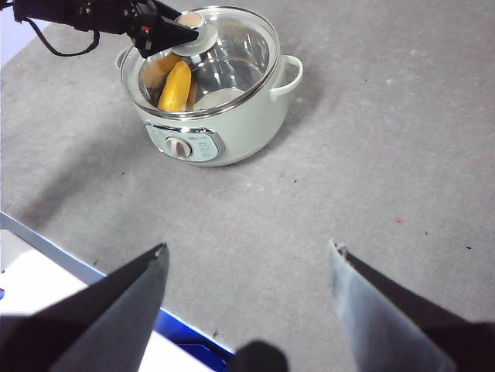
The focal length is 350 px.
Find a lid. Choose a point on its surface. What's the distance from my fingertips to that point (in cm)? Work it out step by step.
Where the fingertips would meet: pixel (253, 252), depth ≈ 13.4 cm
Lid: pixel (230, 60), depth ≈ 59.0 cm
Forward = object depth − fingertip depth = 59.0 − 13.4 = 45.6 cm
Right of the fingertips ≈ -3.9 cm
Down from the fingertips ≈ -23.7 cm
Distance = √(forward² + right² + down²) = √(45.6² + (-3.9)² + (-23.7)²) = 51.5 cm
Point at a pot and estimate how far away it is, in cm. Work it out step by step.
Location: (236, 111)
Edge pixels: (145, 127), (280, 49)
Size in the image = √((280 − 145)² + (127 − 49)²) = 156 px
Real size ≈ 22.3 cm
Depth = focal length × real size / size in the image = 350 × 22.3 / 156 = 50.0 cm
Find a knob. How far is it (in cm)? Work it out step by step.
Location: (179, 147)
Edge pixels: (168, 147), (190, 147)
Size in the image = 190 − 168 = 22 px
Real size ≈ 3.2 cm
Depth = focal length × real size / size in the image = 350 × 3.2 / 22 = 50.9 cm
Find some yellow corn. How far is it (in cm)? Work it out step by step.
Location: (172, 101)
Edge pixels: (164, 83), (188, 89)
Size in the image = √((188 − 164)² + (89 − 83)²) = 25 px
Real size ≈ 3.9 cm
Depth = focal length × real size / size in the image = 350 × 3.9 / 25 = 54.6 cm
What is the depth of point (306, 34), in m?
0.703
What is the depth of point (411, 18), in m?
0.678
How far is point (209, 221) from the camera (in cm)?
53.1
